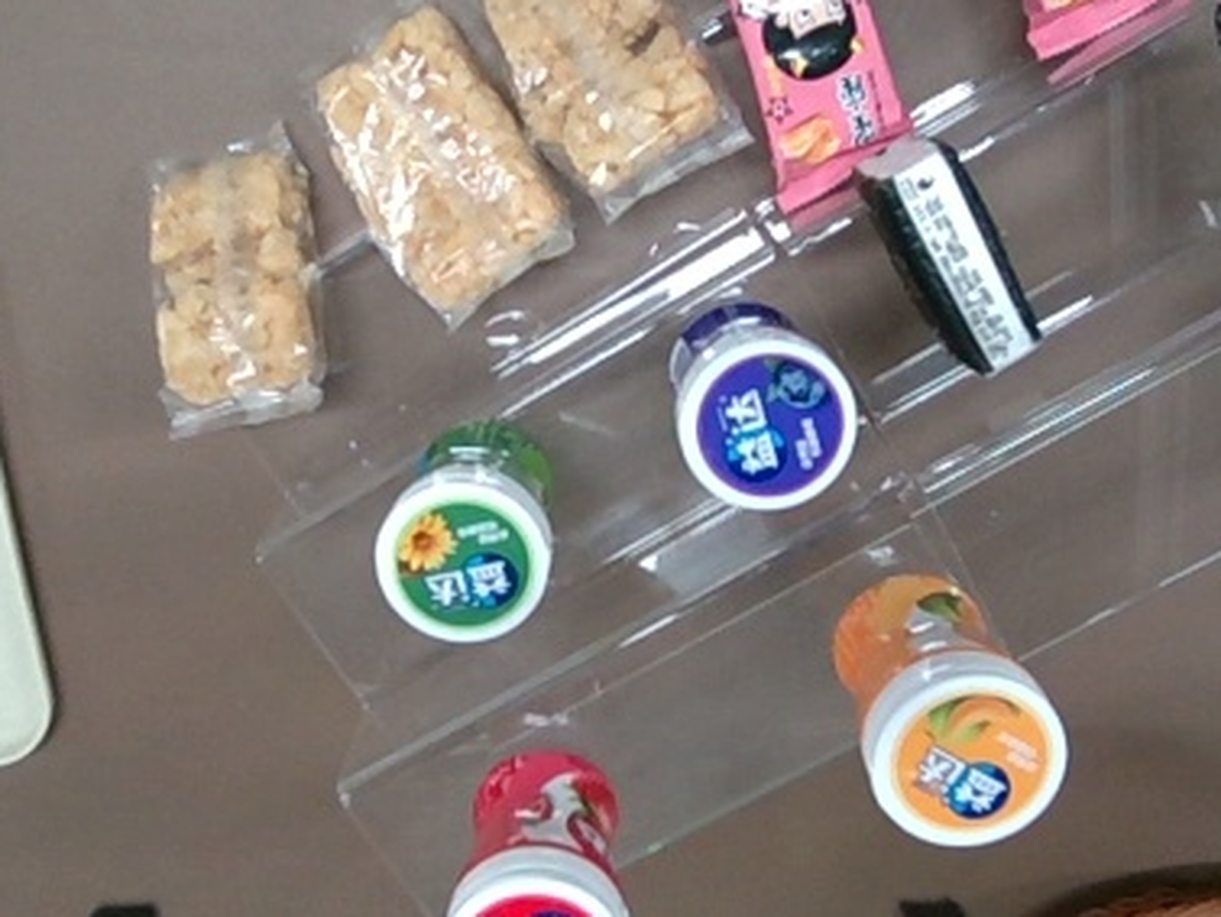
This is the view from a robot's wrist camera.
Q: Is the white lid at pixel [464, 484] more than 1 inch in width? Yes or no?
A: yes
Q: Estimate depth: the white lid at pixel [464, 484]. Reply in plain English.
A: Depth: 15.4 inches.
